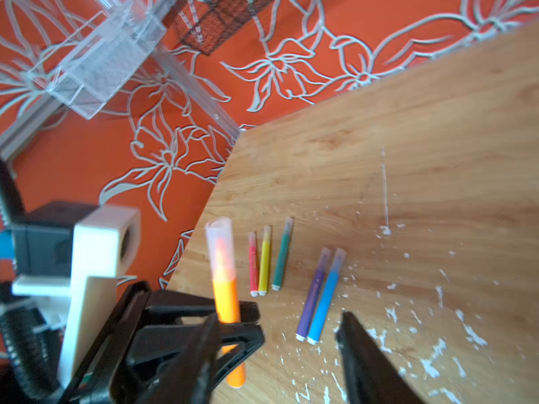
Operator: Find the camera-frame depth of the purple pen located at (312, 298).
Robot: approx. 0.35 m
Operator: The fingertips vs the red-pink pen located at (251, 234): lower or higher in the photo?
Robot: lower
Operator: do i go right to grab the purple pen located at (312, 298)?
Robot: yes
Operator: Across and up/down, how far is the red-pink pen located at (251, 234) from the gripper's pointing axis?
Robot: left: 0.06 m; down: 0.22 m
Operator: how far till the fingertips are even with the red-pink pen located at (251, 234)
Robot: approx. 0.36 m
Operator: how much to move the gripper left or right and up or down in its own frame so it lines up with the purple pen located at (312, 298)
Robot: right: 0.05 m; down: 0.20 m
